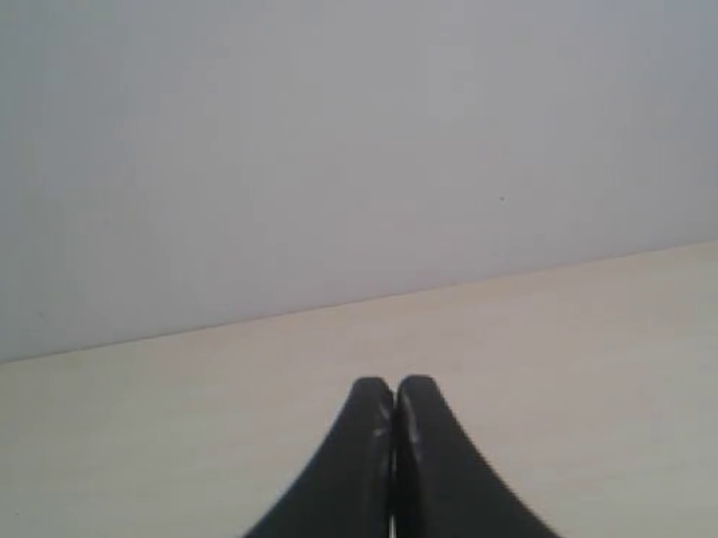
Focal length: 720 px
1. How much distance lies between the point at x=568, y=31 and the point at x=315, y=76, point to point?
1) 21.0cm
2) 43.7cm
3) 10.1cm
1
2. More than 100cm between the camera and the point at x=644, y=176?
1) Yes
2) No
2
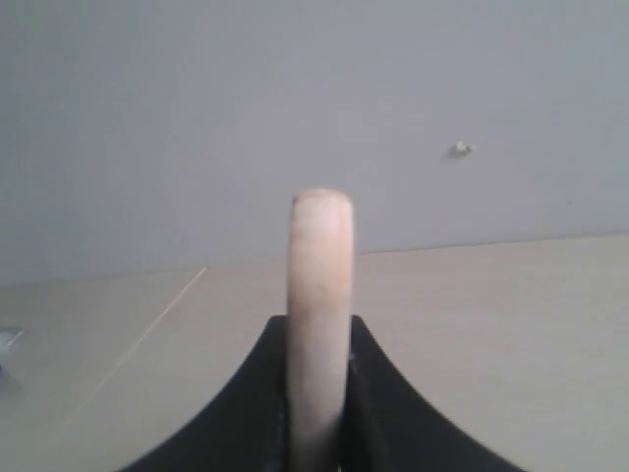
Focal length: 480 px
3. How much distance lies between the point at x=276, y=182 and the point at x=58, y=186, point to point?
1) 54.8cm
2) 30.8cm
1
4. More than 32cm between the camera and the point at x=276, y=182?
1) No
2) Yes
2
